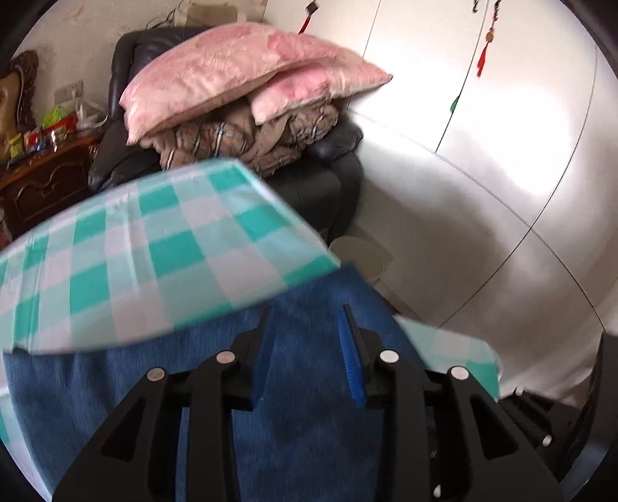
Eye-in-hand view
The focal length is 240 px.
1. Distance between the spot at pixel (506, 252) and the pants at pixel (309, 424) please
Roughly 78.3 centimetres
2. Judge whether the pants at pixel (309, 424) lies more than 5 centimetres away from the camera. Reply YES or NO.
YES
3. Could you estimate how far the spot at pixel (343, 117) is from the camera?
Roughly 78.0 centimetres
